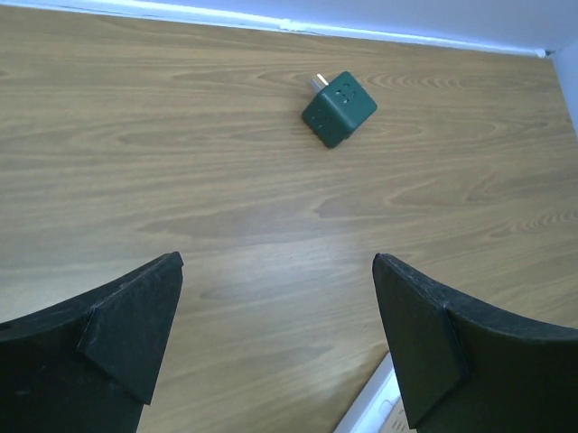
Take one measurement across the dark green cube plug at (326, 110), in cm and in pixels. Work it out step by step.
True size ≈ 7.3 cm
Edges: (309, 126), (359, 83)
Size in pixels = √((359 - 309)² + (126 - 83)²) = 66 px
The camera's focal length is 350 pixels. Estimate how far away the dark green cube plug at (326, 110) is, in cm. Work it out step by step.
Distance = focal length · true size / size in pixels = 350 · 7.3 / 66 = 38.7 cm
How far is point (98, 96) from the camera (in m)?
0.35
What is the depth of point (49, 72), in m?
0.34
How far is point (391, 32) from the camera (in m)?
0.52
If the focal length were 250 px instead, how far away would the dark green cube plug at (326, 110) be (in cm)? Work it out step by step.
Distance = focal length · true size / size in pixels = 250 · 7.3 / 66 = 27.7 cm
